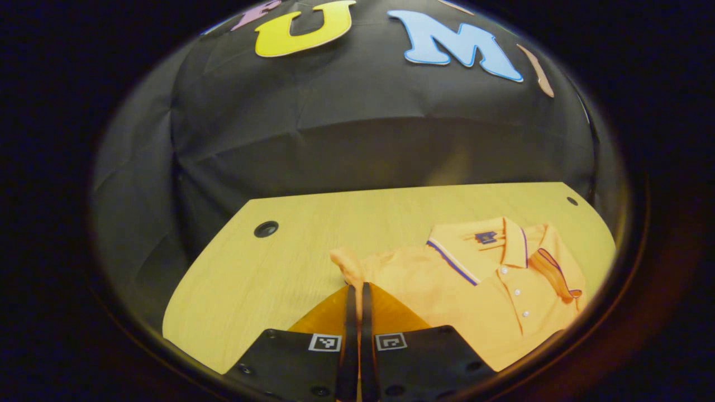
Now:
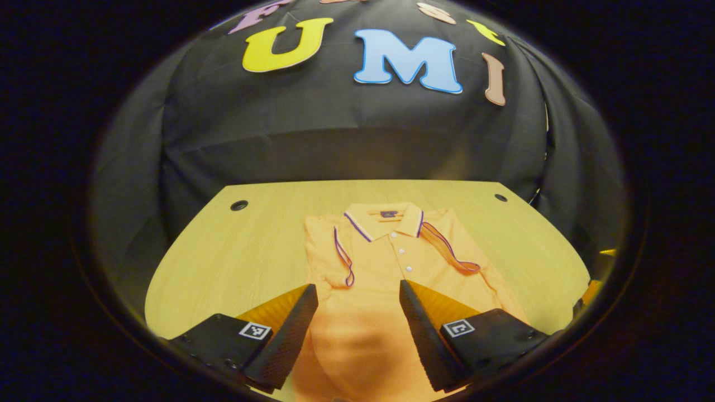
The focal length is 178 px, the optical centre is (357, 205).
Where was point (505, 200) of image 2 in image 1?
[576, 203]
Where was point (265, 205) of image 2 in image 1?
[303, 226]
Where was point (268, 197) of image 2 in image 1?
[307, 215]
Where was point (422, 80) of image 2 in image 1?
[483, 64]
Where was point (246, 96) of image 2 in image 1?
[265, 86]
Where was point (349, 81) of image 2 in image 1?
[398, 61]
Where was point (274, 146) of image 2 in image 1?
[310, 145]
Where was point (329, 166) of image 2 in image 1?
[387, 169]
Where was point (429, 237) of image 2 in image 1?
[542, 266]
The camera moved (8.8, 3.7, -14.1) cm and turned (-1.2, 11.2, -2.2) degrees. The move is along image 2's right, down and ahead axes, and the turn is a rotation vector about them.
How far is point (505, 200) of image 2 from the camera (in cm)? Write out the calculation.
Match in image 1: (576, 203)
Lens distortion: too large to triangulate
Depth ≈ 48.8 cm
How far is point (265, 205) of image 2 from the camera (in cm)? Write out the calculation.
Match in image 1: (303, 226)
Lens distortion: too large to triangulate
Depth ≈ 45.6 cm
